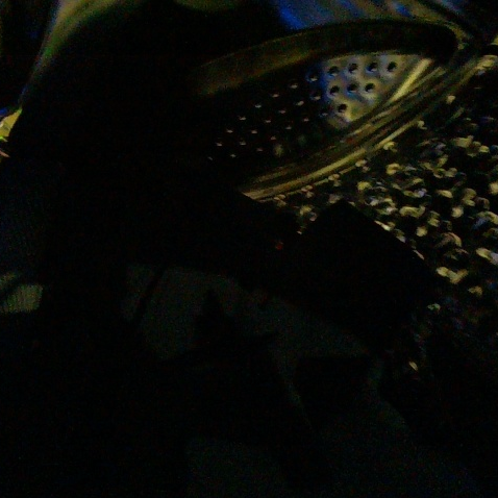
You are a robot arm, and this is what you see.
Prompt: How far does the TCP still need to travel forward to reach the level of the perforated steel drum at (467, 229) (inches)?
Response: approx. 8.0 inches

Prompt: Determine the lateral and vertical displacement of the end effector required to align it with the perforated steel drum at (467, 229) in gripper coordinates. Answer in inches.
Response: right: 7.1 inches, down: 2.9 inches

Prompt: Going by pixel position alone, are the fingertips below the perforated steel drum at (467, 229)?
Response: yes

